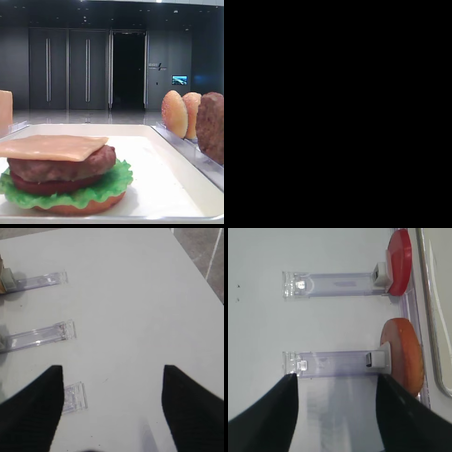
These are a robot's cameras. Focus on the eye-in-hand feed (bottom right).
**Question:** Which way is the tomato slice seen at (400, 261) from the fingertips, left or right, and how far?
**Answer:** 7.4 centimeters right

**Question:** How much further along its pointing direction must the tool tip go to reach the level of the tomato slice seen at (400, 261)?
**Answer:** about 17.2 centimeters

